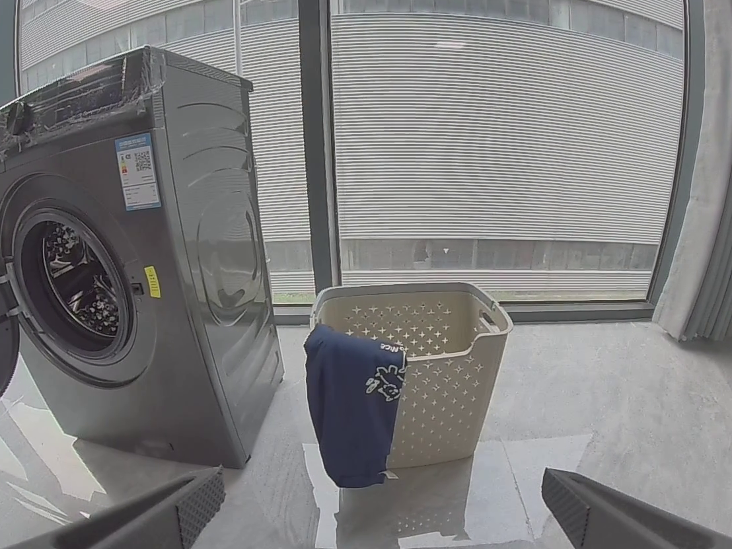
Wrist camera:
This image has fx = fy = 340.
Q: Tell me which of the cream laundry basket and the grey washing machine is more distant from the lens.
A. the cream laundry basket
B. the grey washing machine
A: A. the cream laundry basket
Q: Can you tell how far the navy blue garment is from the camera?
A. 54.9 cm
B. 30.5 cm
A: A. 54.9 cm
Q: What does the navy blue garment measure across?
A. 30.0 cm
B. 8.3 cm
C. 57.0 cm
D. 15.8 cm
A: D. 15.8 cm
